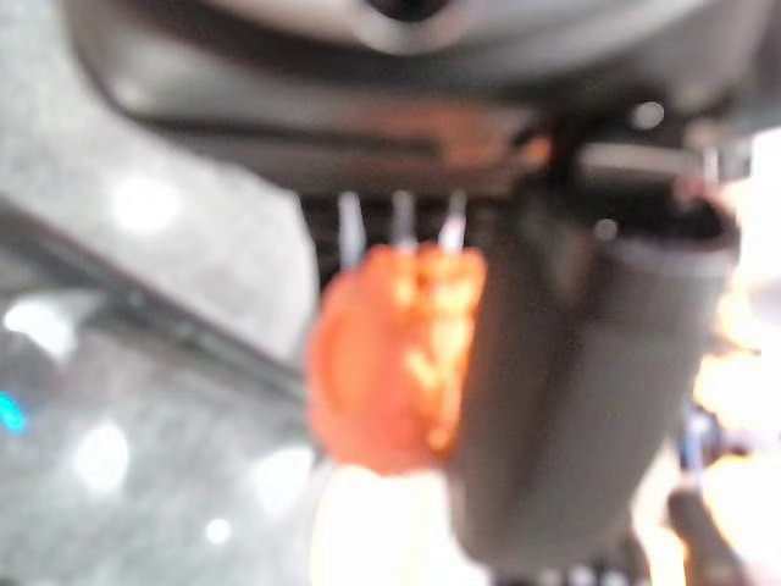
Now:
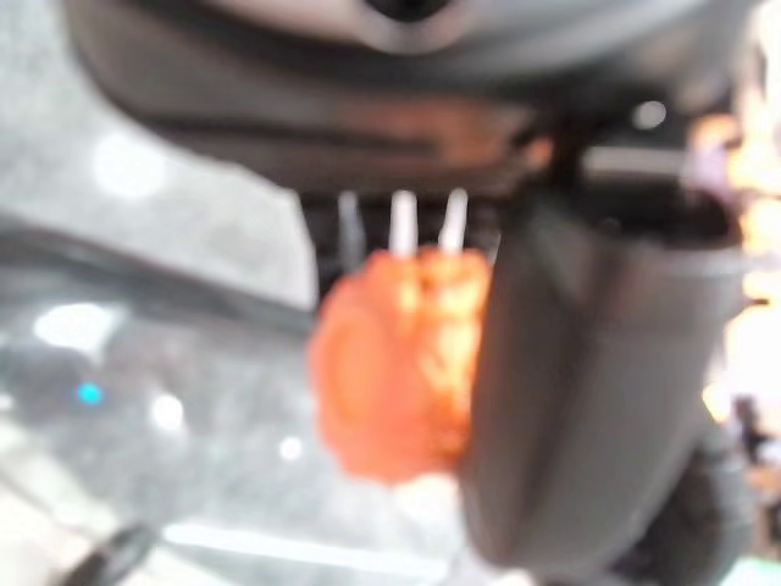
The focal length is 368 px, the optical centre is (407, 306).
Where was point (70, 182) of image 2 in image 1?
[78, 194]
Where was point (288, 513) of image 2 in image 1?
out of view
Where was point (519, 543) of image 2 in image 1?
on the gripper
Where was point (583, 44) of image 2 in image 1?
on the gripper
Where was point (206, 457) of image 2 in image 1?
[123, 512]
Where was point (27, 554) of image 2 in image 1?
out of view
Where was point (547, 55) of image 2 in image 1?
on the gripper
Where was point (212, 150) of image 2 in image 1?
on the gripper
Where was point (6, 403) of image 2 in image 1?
out of view
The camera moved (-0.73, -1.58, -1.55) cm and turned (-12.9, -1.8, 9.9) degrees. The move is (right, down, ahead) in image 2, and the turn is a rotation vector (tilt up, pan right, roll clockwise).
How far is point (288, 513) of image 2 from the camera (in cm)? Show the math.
Same point in image 1: out of view, so can't triangulate
Estimated depth ≈ 64.5 cm
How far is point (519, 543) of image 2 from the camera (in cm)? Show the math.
Same point in image 1: it moves with the camera, so can't triangulate
Estimated depth ≈ 7.4 cm
